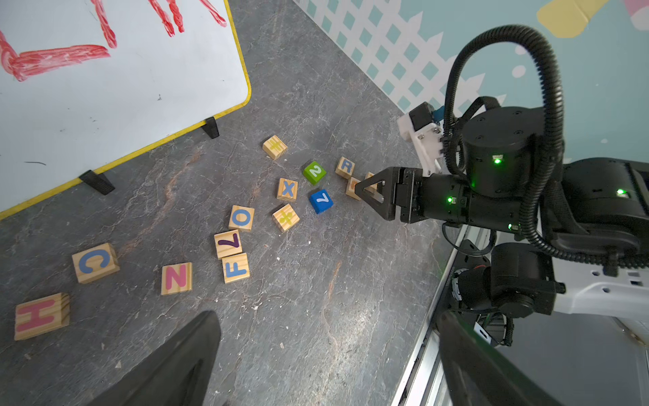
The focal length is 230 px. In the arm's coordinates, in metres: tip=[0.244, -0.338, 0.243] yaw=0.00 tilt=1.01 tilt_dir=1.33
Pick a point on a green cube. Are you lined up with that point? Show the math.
Green cube: at (314, 172)
Going straight down, the gripper lands at: (261, 327)
Offset right in the image: about 0.058 m
Offset up in the image: about 0.220 m
Image right, in the arm's axes = (cos(yaw), sin(yaw)) = (cos(0.00), sin(0.00)) = (1.000, 0.000)
Image up, in the arm's axes = (-sin(yaw), cos(yaw)) = (0.000, 1.000)
Move = offset right * image right + offset up * image up = 0.058 * (1.000, 0.000) + 0.220 * (0.000, 1.000) = (0.058, 0.220) m
Target = tip + move = (0.244, -0.338) + (0.058, 0.220) = (0.302, -0.118) m
Length of the move = sqrt(0.058^2 + 0.220^2) = 0.228 m
Lined up (within 0.02 m)? 0.228 >= 0.02, so no
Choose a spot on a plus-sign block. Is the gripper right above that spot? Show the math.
Plus-sign block: at (285, 217)
Going straight down, the gripper lands at: (261, 327)
Offset right in the image: about 0.014 m
Offset up in the image: about 0.136 m
Image right, in the arm's axes = (cos(yaw), sin(yaw)) = (cos(0.00), sin(0.00)) = (1.000, 0.000)
Image up, in the arm's axes = (-sin(yaw), cos(yaw)) = (0.000, 1.000)
Move = offset right * image right + offset up * image up = 0.014 * (1.000, 0.000) + 0.136 * (0.000, 1.000) = (0.014, 0.136) m
Target = tip + move = (0.244, -0.338) + (0.014, 0.136) = (0.258, -0.202) m
Length of the move = sqrt(0.014^2 + 0.136^2) = 0.137 m
Lined up (within 0.02 m)? 0.137 >= 0.02, so no
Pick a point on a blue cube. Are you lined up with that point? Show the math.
Blue cube: at (321, 200)
Going straight down, the gripper lands at: (261, 327)
Offset right in the image: about 0.071 m
Offset up in the image: about 0.173 m
Image right, in the arm's axes = (cos(yaw), sin(yaw)) = (cos(0.00), sin(0.00)) = (1.000, 0.000)
Image up, in the arm's axes = (-sin(yaw), cos(yaw)) = (0.000, 1.000)
Move = offset right * image right + offset up * image up = 0.071 * (1.000, 0.000) + 0.173 * (0.000, 1.000) = (0.071, 0.173) m
Target = tip + move = (0.244, -0.338) + (0.071, 0.173) = (0.315, -0.165) m
Length of the move = sqrt(0.071^2 + 0.173^2) = 0.187 m
Lined up (within 0.02 m)? 0.187 >= 0.02, so no
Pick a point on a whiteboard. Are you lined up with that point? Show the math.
Whiteboard: at (136, 79)
Going straight down, the gripper lands at: (261, 327)
Offset right in the image: about -0.188 m
Offset up in the image: about 0.241 m
Image right, in the arm's axes = (cos(yaw), sin(yaw)) = (cos(0.00), sin(0.00)) = (1.000, 0.000)
Image up, in the arm's axes = (-sin(yaw), cos(yaw)) = (0.000, 1.000)
Move = offset right * image right + offset up * image up = -0.188 * (1.000, 0.000) + 0.241 * (0.000, 1.000) = (-0.188, 0.241) m
Target = tip + move = (0.244, -0.338) + (-0.188, 0.241) = (0.056, -0.097) m
Length of the move = sqrt((-0.188)^2 + 0.241^2) = 0.306 m
Lined up (within 0.02 m)? 0.306 >= 0.02, so no
